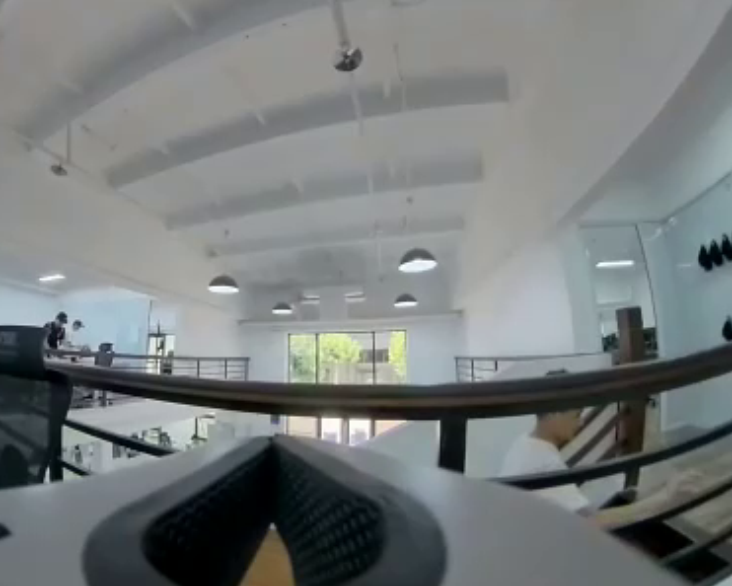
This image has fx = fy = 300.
(1) Along the viewing direction, how far away is the point at <417, 160>? Use a full sentence.
Solution: The point at <417, 160> is at a depth of 4.34 metres.
(2) How far is the point at <133, 107> from the point at <417, 160>? Use a full sentence.
Solution: From the point at <133, 107> to the point at <417, 160> it is 3.89 metres.
(3) the depth at the point at <537, 320>? Use a full sentence.
Solution: The camera sees the point at <537, 320> at a depth of 3.76 metres.
(4) Could you figure out which of the point at <133, 107> and the point at <249, 271> is farther away? Use a full sentence.
Solution: Of the point at <133, 107> and the point at <249, 271>, the camera is farther from the point at <249, 271>.
(5) I need to know which of the point at <367, 251> and the point at <354, 36> is farther from the camera. Use a full sentence.
Solution: Of the pair the point at <367, 251> and the point at <354, 36>, the one farther out is the point at <367, 251>.
(6) Guess how far the point at <233, 10> is from the lens. Use a full sentence.
Solution: From where the picture was taken, the point at <233, 10> is about 1.71 metres away.
